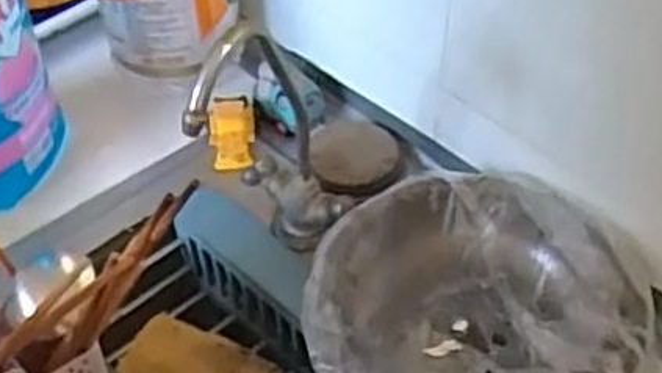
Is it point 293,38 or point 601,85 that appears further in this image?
point 293,38

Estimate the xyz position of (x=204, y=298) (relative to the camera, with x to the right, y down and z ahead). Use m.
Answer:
(-0.100, 0.089, 0.716)

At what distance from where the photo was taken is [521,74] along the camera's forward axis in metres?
0.60

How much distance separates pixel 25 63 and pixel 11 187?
0.09 m

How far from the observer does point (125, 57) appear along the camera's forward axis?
754mm

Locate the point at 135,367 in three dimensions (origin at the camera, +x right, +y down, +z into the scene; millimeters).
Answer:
(-134, 124, 619)

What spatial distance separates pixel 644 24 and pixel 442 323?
8.98 inches

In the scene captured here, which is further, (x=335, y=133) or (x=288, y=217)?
(x=335, y=133)

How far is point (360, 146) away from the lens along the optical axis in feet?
2.34

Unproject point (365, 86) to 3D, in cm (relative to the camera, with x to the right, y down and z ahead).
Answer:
(2.8, -8.0, 73.2)

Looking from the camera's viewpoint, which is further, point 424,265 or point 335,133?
point 335,133

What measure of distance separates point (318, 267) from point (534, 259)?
0.15 m

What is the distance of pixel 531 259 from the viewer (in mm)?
610

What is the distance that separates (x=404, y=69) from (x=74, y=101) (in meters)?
0.30

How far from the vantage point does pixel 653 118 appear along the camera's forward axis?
55.0 cm

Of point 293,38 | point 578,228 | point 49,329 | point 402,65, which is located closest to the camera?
point 49,329

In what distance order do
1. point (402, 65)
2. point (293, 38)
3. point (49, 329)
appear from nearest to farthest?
point (49, 329), point (402, 65), point (293, 38)

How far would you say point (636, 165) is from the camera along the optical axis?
57.8cm

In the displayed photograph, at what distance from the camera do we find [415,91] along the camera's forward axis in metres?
0.69

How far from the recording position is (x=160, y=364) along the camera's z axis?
62.2cm

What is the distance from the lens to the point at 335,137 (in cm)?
72.2

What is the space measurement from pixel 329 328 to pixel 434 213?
0.13 metres

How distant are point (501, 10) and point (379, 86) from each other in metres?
0.16
